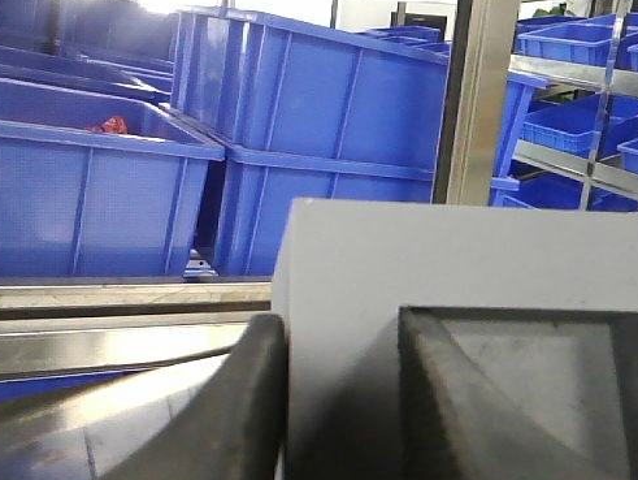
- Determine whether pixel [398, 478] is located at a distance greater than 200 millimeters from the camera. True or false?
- False
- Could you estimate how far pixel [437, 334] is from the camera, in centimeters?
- 10.6 centimeters
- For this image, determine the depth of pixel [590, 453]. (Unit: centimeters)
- 12.6 centimeters
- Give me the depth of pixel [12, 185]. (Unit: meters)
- 0.652 meters
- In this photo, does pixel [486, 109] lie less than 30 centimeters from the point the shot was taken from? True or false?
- False
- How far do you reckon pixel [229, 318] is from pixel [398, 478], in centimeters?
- 63.3 centimeters
